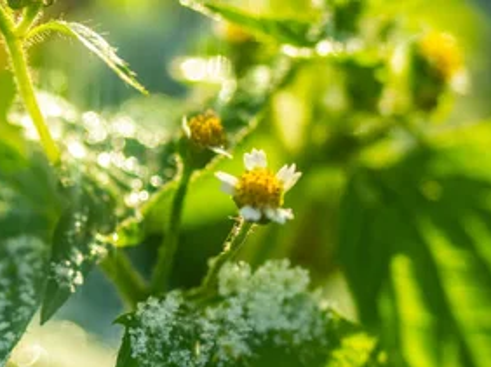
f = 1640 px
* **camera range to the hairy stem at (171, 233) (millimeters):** 131
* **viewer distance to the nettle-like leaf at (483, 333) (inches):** 6
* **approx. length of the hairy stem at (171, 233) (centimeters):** 1
